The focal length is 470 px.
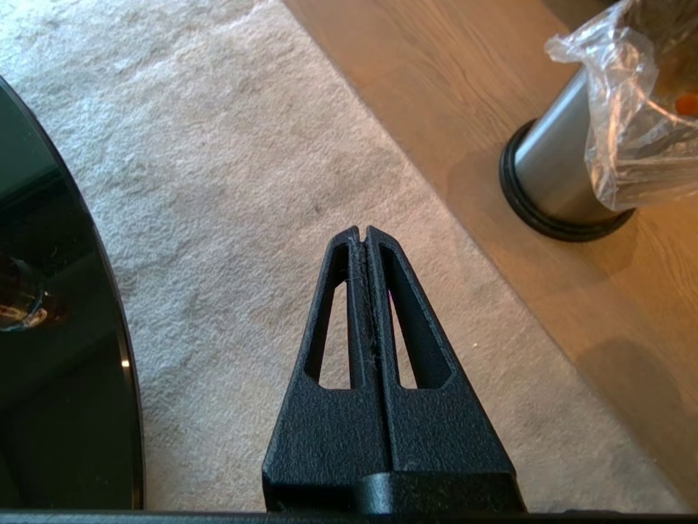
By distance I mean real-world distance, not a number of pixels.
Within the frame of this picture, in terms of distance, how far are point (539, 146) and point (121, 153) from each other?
0.684 metres

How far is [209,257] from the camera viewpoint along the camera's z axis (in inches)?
29.49

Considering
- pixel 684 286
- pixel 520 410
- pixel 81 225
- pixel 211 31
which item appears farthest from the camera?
pixel 211 31

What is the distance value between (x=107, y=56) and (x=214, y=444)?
28.38 inches

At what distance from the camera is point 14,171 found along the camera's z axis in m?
0.311

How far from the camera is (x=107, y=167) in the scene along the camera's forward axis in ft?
2.591

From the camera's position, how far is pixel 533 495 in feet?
2.198

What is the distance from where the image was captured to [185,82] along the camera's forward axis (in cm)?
85.1

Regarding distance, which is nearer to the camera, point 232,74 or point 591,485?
point 591,485

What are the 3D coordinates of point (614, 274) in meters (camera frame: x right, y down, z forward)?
(0.427, 0.020, 0.786)

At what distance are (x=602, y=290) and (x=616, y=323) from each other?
0.056m

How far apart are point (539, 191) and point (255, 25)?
602 mm

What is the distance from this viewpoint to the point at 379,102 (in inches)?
34.15

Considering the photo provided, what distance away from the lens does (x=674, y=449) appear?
27.81 inches

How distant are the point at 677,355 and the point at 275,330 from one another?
0.617m

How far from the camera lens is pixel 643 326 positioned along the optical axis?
2.499 ft

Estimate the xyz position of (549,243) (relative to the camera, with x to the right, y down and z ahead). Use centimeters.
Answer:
(32.7, -2.9, 79.7)

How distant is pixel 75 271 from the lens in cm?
29.4

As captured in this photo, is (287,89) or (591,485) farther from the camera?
(287,89)

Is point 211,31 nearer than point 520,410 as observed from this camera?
No

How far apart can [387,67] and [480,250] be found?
15.27 inches

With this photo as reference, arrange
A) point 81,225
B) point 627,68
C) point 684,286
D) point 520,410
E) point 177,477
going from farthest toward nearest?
point 684,286 → point 520,410 → point 177,477 → point 627,68 → point 81,225

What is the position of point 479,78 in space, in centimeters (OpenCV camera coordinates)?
(24.0, -34.0, 89.8)
